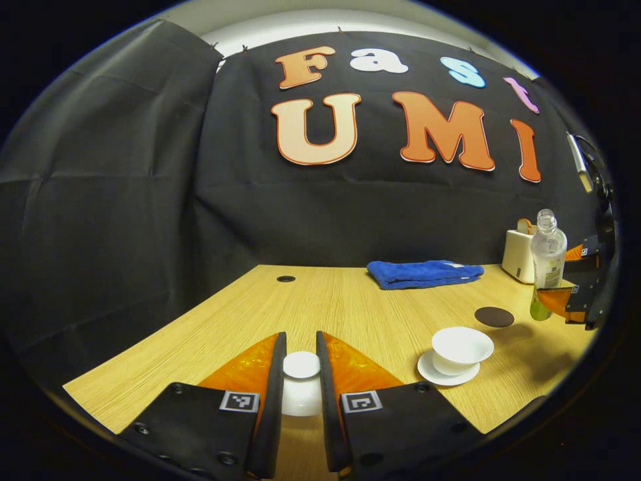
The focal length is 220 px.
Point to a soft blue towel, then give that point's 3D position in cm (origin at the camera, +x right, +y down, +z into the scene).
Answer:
(424, 274), at (30.6, 10.9, 56.4)

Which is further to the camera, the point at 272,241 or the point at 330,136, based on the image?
the point at 272,241

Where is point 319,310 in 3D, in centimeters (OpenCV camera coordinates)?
(0.0, 17.1, 44.0)

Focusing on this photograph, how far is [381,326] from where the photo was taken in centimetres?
36.8

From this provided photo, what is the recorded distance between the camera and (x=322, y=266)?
2.521ft

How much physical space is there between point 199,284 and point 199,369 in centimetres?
59.5

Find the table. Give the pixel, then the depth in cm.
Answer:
(244,321), 36.6 cm

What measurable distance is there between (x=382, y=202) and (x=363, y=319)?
1.476ft

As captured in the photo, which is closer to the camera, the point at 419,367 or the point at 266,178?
the point at 419,367

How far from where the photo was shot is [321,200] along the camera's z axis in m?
0.717

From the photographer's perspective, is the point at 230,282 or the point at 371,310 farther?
the point at 230,282

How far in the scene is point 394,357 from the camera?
267 mm

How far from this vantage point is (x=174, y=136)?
1.727ft

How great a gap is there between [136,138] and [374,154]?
764 mm

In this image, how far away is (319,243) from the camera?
29.50 inches

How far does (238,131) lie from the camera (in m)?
0.691

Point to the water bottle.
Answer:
(548, 257)

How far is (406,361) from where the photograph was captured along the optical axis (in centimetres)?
25.0

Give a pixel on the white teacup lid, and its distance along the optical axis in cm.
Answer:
(301, 384), 8.9 cm

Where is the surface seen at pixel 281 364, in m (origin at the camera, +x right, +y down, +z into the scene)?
(-0.020, 0.079, 0.099)

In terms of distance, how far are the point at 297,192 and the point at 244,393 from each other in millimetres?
711
